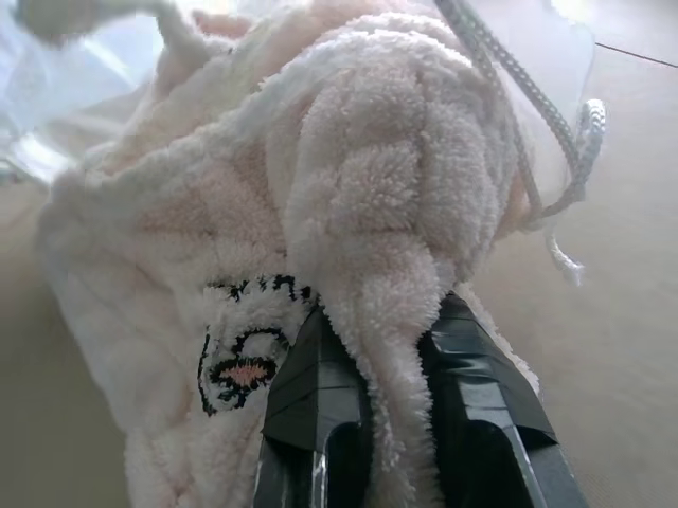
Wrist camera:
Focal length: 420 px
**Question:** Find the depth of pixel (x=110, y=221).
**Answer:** 117 mm

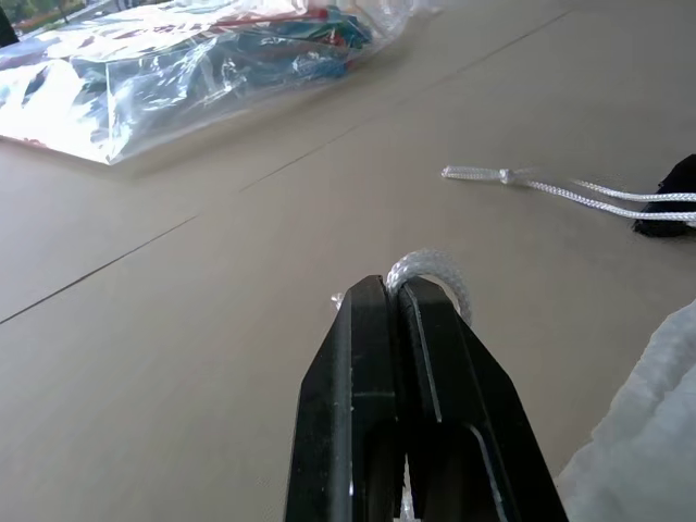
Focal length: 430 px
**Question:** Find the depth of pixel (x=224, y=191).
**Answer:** 279 mm

